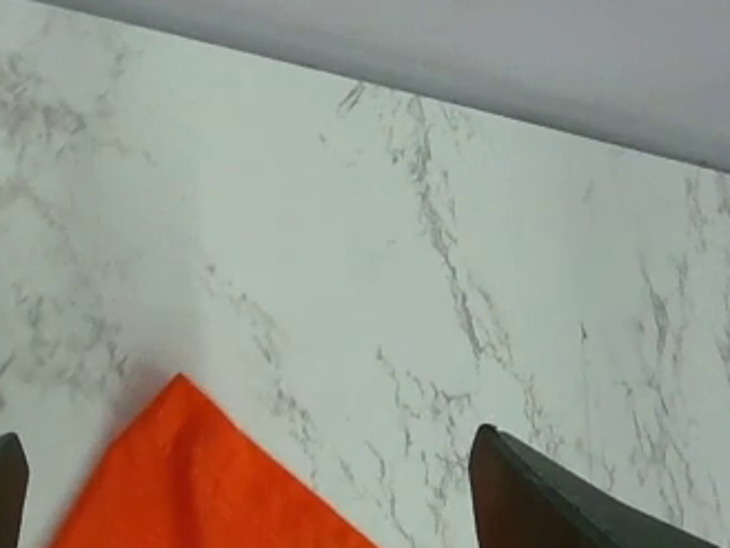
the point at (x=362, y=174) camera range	315mm
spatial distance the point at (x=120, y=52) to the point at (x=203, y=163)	40mm
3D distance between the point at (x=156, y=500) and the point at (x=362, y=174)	139mm
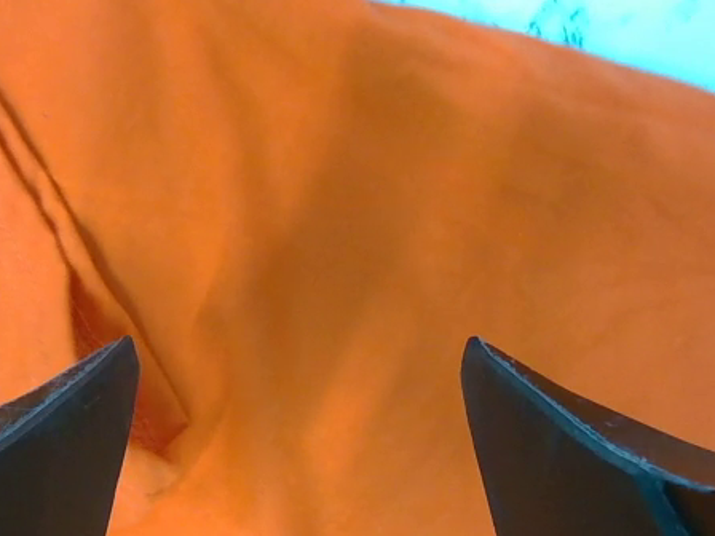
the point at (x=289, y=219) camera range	173mm
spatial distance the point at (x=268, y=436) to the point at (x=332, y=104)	96mm
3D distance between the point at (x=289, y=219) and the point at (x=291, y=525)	91mm
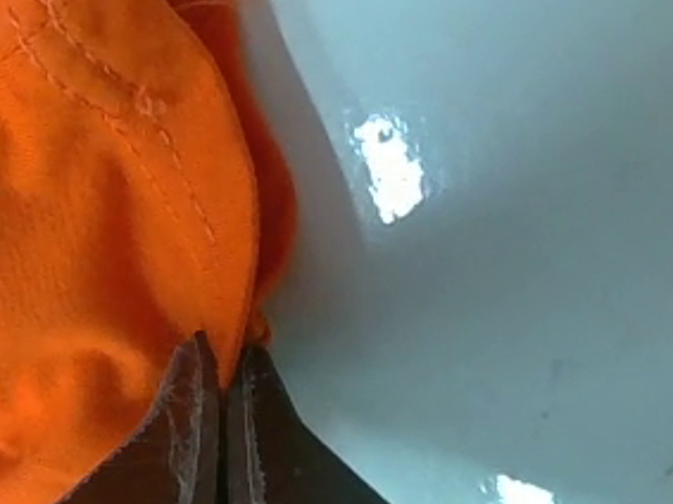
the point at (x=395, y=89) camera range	128mm
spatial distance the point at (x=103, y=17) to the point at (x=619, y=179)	75mm
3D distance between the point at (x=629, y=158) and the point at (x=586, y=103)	9mm
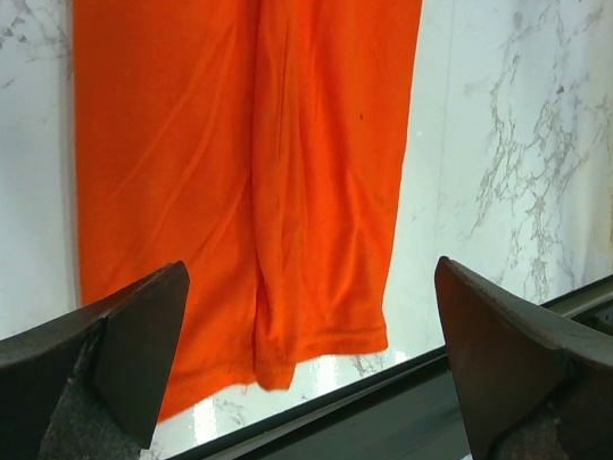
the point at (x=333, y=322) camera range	316mm
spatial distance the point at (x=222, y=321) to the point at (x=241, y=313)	13mm
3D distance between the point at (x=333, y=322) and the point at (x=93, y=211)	174mm
